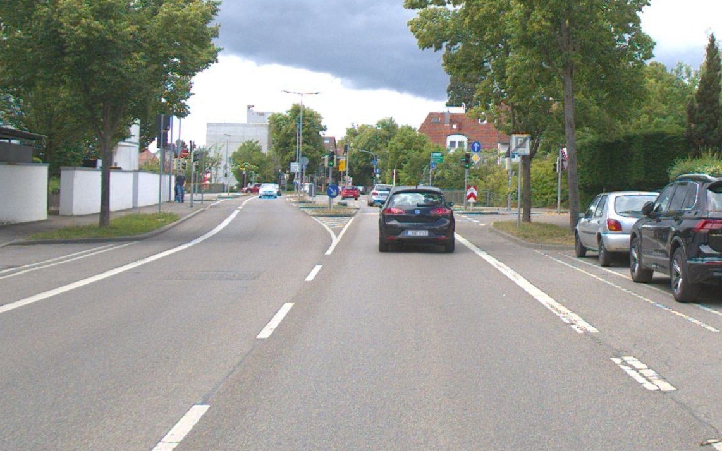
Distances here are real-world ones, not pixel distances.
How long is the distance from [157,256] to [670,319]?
43.3 feet

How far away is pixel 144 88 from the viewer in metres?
26.2

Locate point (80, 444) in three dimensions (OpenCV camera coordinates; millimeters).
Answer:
(-1657, 1238, 6311)

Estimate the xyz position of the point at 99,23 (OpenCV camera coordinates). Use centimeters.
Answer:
(-647, -480, 2595)

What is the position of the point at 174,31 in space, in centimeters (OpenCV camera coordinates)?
(-483, -480, 2688)

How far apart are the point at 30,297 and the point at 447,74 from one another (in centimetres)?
2068

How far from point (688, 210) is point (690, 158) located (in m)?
18.7

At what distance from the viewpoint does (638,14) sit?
24278 mm

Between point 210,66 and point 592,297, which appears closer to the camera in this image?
point 592,297

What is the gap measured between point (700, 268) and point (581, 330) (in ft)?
8.71

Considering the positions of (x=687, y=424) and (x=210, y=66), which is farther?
(x=210, y=66)

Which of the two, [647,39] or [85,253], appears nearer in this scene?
[85,253]

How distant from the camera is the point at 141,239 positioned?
27.3 m

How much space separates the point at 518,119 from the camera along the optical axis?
33.6m

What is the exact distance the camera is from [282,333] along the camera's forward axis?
421 inches

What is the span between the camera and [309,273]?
1790 cm

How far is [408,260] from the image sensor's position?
21.0 metres

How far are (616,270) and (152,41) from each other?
14.2 m

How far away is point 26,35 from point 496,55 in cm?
1429

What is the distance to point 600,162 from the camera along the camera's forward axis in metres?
36.1

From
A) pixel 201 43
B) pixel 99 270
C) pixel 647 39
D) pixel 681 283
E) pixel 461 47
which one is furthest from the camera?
pixel 461 47

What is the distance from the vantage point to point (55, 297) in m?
14.5

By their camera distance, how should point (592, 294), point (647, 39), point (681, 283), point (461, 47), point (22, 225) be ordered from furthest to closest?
point (461, 47) > point (22, 225) > point (647, 39) > point (592, 294) > point (681, 283)
